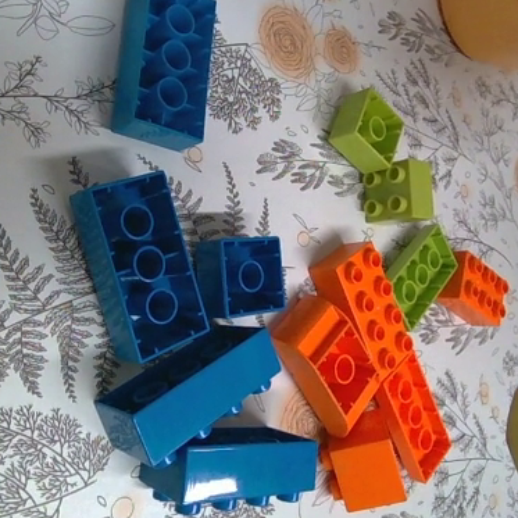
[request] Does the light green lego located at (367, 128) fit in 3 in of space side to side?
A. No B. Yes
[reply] B
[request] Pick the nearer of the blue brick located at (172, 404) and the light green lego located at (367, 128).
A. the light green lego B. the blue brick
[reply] B
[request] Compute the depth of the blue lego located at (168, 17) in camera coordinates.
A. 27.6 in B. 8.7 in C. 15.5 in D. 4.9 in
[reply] B
